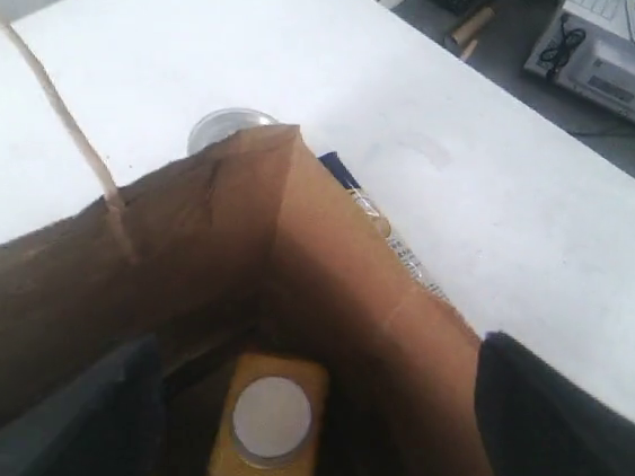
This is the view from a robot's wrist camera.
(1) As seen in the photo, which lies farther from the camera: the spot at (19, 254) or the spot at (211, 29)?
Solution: spot at (211, 29)
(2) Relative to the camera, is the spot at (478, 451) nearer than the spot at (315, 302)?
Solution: Yes
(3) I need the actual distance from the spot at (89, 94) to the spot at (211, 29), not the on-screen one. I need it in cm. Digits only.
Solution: 15.4
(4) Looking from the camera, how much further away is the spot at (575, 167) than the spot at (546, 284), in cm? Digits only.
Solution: 7.9
